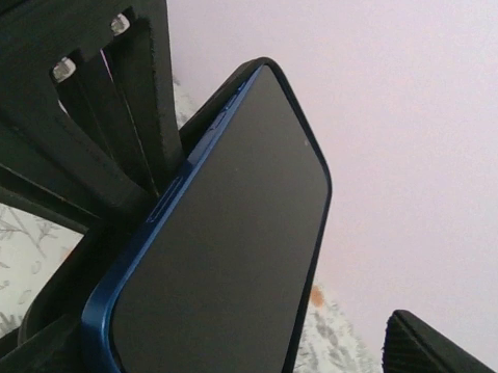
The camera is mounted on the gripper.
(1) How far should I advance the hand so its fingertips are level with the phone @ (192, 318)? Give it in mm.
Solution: 13 mm.
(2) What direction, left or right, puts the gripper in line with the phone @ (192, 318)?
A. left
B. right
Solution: A. left
